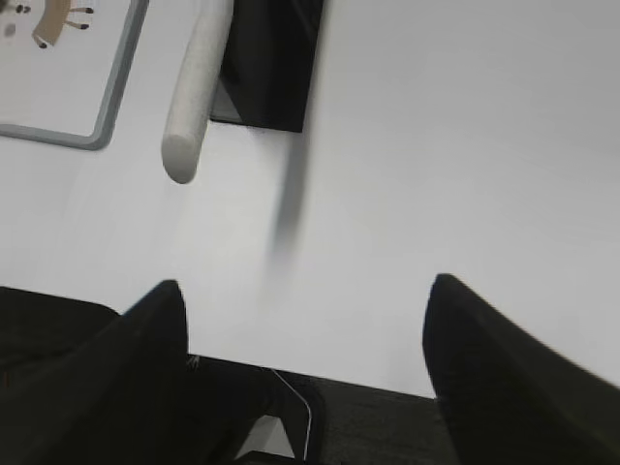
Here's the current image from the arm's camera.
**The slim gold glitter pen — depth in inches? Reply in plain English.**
I can't spot any slim gold glitter pen.

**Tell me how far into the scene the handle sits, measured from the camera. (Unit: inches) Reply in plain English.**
I'd estimate 9.5 in.

